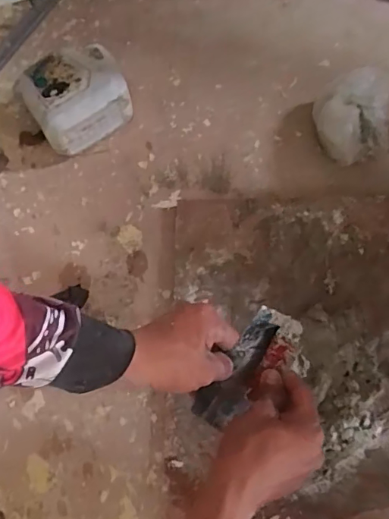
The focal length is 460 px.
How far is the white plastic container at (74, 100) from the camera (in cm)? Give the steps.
Edges: (47, 54), (100, 141)
Physical size ≈ 16.9 cm
Apparent size = √((100 - 47)² + (141 - 54)²) = 102 px
Depth = focal length × physical size / apparent size = 460 × 16.9 / 102 = 76.2 cm
